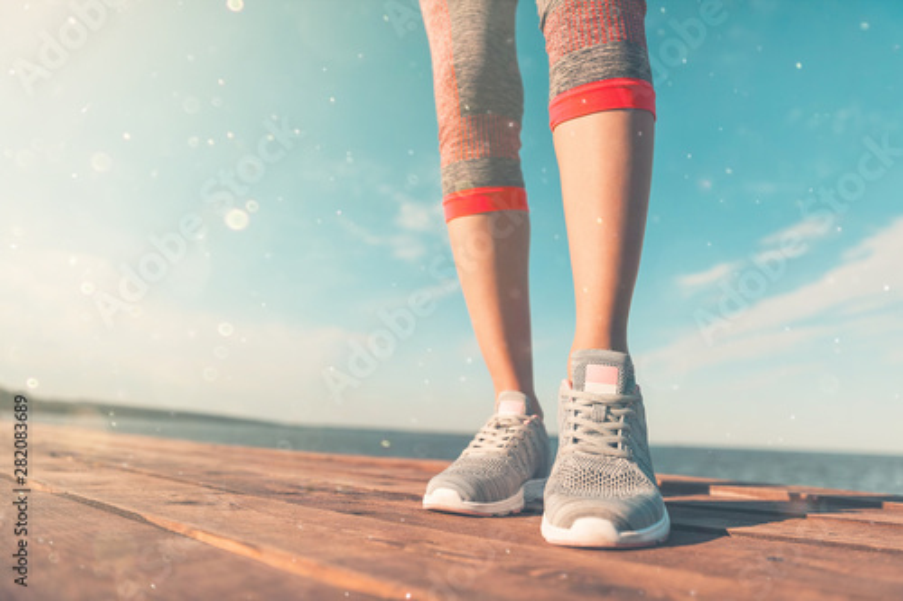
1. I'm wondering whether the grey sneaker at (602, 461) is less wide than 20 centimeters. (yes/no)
yes
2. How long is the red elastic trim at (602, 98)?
10 centimeters
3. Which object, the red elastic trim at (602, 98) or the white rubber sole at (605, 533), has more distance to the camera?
the red elastic trim
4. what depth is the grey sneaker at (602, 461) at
59 centimeters
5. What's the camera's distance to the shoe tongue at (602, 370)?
62 centimeters
